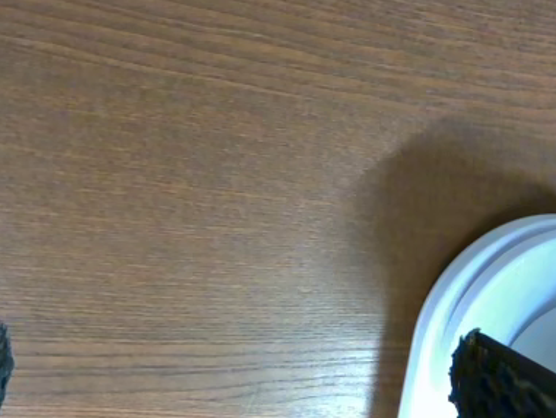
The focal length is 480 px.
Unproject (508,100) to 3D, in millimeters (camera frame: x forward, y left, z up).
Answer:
(271, -128, 61)

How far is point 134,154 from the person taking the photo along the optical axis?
228mm

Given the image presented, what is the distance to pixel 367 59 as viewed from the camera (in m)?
0.247

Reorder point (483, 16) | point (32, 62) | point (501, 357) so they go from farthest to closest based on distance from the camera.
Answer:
point (483, 16) → point (32, 62) → point (501, 357)

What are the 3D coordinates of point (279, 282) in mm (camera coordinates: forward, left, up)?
(259, 0, -40)

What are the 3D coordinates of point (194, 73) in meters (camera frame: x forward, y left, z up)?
(0.228, 0.041, 0.066)

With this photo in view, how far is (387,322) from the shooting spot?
0.919ft

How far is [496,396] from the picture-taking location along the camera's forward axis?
8.8 cm

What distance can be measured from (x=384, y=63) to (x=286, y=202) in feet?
0.292

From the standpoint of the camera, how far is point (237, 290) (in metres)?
0.255

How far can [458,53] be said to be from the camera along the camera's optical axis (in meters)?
0.259

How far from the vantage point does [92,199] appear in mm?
227

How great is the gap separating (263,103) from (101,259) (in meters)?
0.114

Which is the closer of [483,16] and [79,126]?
[79,126]

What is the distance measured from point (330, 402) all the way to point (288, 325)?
5.6 centimetres

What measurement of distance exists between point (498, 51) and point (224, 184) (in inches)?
6.57

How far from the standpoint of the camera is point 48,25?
20.7 cm

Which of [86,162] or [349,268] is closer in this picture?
[86,162]

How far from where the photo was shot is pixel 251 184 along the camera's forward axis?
0.805ft

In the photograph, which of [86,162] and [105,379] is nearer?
[86,162]

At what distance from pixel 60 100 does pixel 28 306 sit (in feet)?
0.340

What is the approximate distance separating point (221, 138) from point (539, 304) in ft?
0.594

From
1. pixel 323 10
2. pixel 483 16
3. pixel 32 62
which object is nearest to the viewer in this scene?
pixel 32 62
